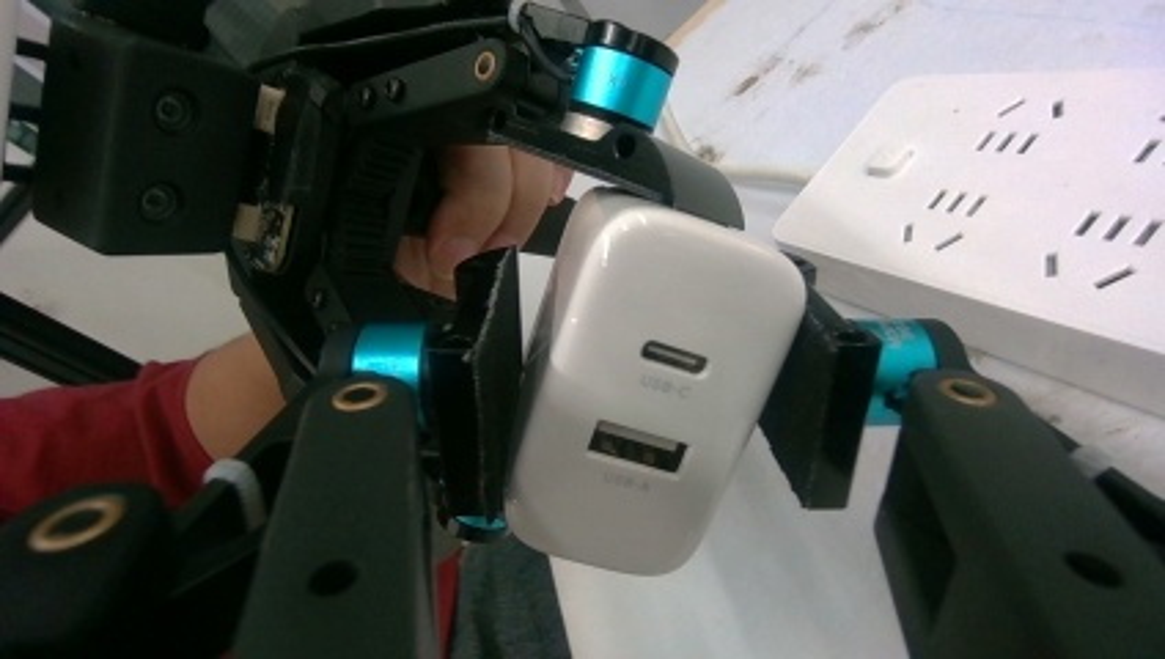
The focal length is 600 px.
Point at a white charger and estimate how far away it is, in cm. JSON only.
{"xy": [674, 303], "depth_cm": 8.4}
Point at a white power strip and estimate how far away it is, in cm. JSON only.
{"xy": [976, 218], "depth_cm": 17.5}
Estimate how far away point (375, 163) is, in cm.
14.3
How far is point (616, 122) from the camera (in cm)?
9.3
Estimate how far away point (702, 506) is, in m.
0.094
